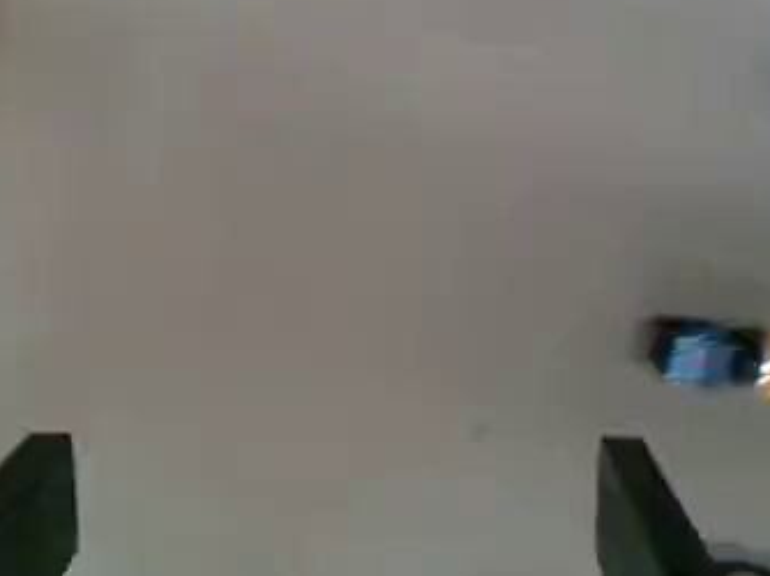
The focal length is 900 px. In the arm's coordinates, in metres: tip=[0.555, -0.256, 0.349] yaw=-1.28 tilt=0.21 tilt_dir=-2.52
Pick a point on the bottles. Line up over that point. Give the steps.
Bottles: pixel (722, 353)
Going straight down, the gripper lands at: (340, 49)
Error right in the picture ≈ 0.226 m
Error up in the picture ≈ -0.187 m
Picture right, in the arm's axes = (cos(yaw), sin(yaw)) = (cos(-1.28), sin(-1.28)) = (0.287, -0.958)
Picture up, in the arm's axes = (-sin(yaw), cos(yaw)) = (0.958, 0.287)
Move = error right * picture right + error up * picture up = 0.226 * (0.287, -0.958) + (-0.187) * (0.958, 0.287) = (-0.114, -0.270) m
New position = tip + move = (0.555, -0.256) + (-0.114, -0.270) = (0.441, -0.526) m
Distance to move = sqrt((-0.114)^2 + (-0.270)^2) = 0.293 m
Lined up before moving (within 0.02 m)? 0.293 >= 0.02, so no
